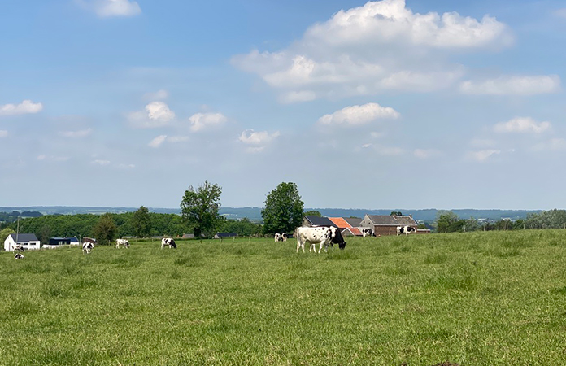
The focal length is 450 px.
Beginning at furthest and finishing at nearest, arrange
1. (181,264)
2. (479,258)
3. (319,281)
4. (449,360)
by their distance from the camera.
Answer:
1. (181,264)
2. (479,258)
3. (319,281)
4. (449,360)

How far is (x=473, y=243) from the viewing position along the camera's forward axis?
88.4 ft

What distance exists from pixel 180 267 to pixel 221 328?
42.5ft

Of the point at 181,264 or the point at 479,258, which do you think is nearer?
the point at 479,258

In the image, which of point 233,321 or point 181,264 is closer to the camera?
point 233,321

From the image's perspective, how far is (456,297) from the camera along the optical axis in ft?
36.2

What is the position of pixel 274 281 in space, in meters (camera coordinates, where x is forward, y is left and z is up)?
(15.63, 0.29, -3.38)

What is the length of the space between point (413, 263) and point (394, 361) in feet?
42.7

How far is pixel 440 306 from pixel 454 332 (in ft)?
7.91

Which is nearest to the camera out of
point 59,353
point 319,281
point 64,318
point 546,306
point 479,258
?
point 59,353

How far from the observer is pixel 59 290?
1495 centimetres

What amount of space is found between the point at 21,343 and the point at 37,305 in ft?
13.7

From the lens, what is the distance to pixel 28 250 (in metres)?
57.2

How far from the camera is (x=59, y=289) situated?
15000 mm

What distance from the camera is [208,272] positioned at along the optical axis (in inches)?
757

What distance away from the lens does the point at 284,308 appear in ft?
36.4

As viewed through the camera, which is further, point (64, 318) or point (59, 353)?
point (64, 318)

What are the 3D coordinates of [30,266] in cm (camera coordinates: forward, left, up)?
(2467, 1376, -454)

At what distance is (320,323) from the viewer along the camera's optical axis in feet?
31.0

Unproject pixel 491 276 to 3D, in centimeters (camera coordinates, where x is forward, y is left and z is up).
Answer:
(1345, -620, -279)

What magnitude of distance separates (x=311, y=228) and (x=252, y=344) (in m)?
24.0

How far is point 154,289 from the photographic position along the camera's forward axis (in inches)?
602

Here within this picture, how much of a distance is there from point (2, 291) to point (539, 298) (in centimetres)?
1721
